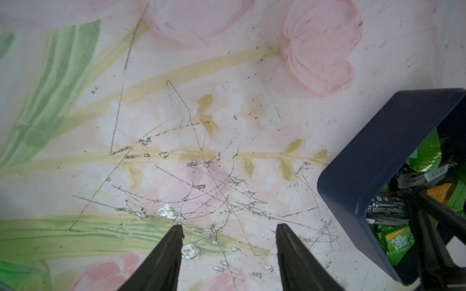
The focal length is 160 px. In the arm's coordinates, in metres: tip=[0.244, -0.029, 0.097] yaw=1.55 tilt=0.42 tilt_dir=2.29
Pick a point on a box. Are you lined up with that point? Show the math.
Box: pixel (373, 156)
Going straight down, the gripper lands at: (205, 178)
Error right in the picture ≈ 0.185 m
Error up in the picture ≈ 0.015 m
Picture right, in the arm's axes = (cos(yaw), sin(yaw)) = (cos(1.55), sin(1.55)) = (0.021, 1.000)
Picture up, in the arm's axes = (-sin(yaw), cos(yaw)) = (-1.000, 0.021)
Move = error right × picture right + error up × picture up = 0.185 × (0.021, 1.000) + 0.015 × (-1.000, 0.021) = (-0.011, 0.185) m
Goal = tip + move = (0.244, -0.029) + (-0.011, 0.185) = (0.233, 0.156) m
Length of the move = √((-0.011)² + 0.185²) = 0.185 m
Lined up (within 0.02 m)? 0.185 ≥ 0.02, so no
